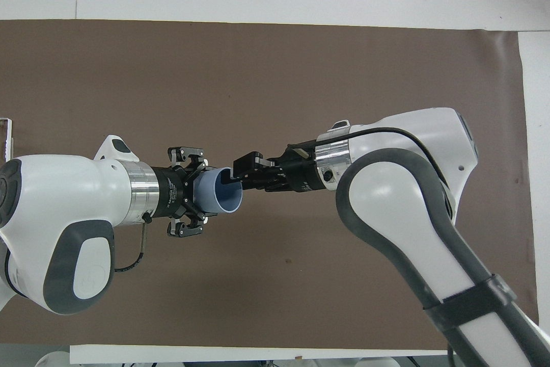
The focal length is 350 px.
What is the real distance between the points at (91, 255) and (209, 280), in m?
0.497
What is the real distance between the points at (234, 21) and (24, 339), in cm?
92.5
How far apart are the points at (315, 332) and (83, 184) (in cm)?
67.5
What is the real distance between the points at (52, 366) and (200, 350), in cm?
37.7
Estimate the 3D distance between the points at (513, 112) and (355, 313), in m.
0.647
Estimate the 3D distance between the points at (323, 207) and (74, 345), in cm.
67.7
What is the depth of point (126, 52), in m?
0.881
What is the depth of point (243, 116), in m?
0.872
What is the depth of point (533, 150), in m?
0.858
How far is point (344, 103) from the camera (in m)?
0.874
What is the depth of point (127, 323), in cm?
81.9
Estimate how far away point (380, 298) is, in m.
0.830
